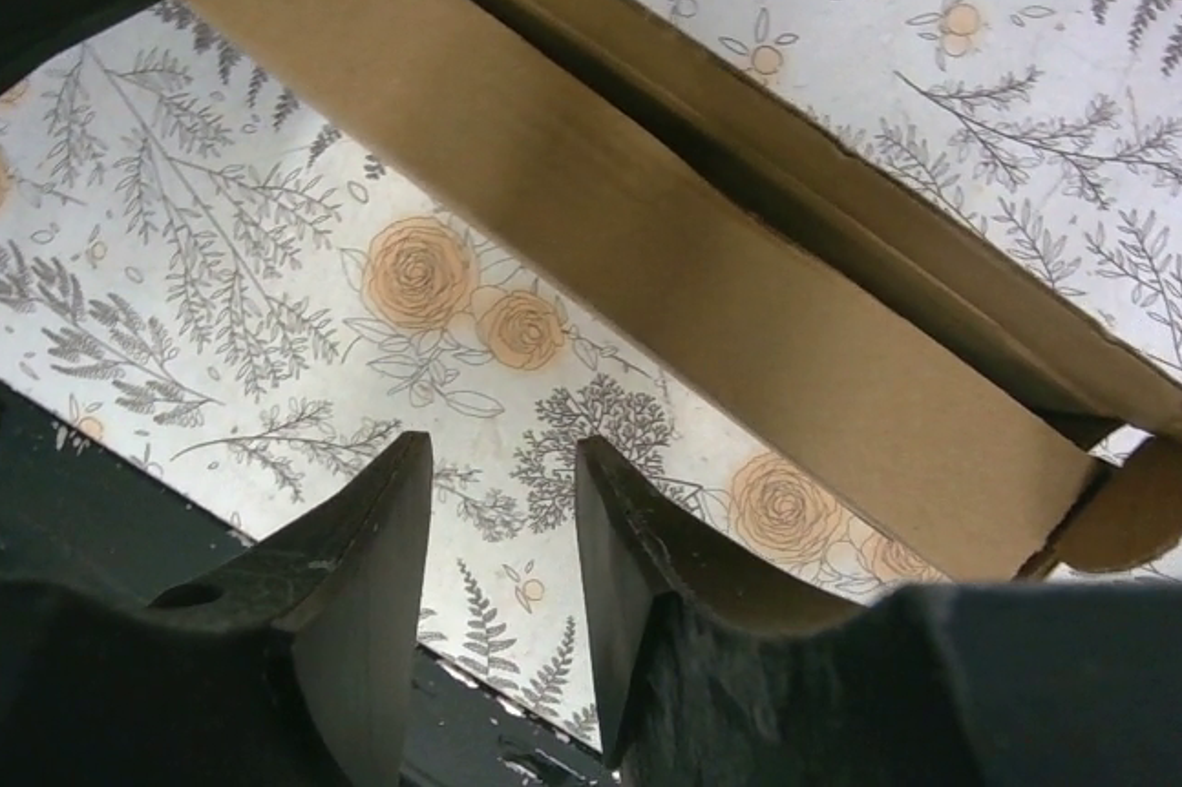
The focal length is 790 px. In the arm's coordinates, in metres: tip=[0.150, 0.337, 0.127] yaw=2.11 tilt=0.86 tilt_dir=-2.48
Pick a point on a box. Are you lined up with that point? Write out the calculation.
Box: at (936, 389)
Where the gripper would land if lowered vertically: (557, 403)
Offset right in the picture ≈ 0.074 m
Offset up in the picture ≈ 0.013 m
Picture right, in the arm's axes = (cos(yaw), sin(yaw)) = (cos(2.11), sin(2.11)) = (-0.513, 0.858)
Picture up, in the arm's axes = (-sin(yaw), cos(yaw)) = (-0.858, -0.513)
Move = offset right × picture right + offset up × picture up = 0.074 × (-0.513, 0.858) + 0.013 × (-0.858, -0.513) = (-0.049, 0.057) m
Goal = tip + move = (0.150, 0.337) + (-0.049, 0.057) = (0.101, 0.394) m
Length of the move = √((-0.049)² + 0.057²) = 0.075 m
Lined up (within 0.02 m)? 0.075 ≥ 0.02, so no
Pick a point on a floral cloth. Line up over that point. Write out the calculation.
Floral cloth: at (147, 240)
Where the gripper would land if lowered vertically: (557, 403)
Offset right in the picture ≈ -0.149 m
Offset up in the picture ≈ 0.059 m
Picture right, in the arm's axes = (cos(yaw), sin(yaw)) = (cos(2.11), sin(2.11)) = (-0.513, 0.858)
Picture up, in the arm's axes = (-sin(yaw), cos(yaw)) = (-0.858, -0.513)
Move = offset right × picture right + offset up × picture up = -0.149 × (-0.513, 0.858) + 0.059 × (-0.858, -0.513) = (0.026, -0.158) m
Goal = tip + move = (0.150, 0.337) + (0.026, -0.158) = (0.176, 0.179) m
Length of the move = √(0.026² + (-0.158)²) = 0.160 m
Lined up before moving (within 0.02 m)? 0.160 ≥ 0.02, so no
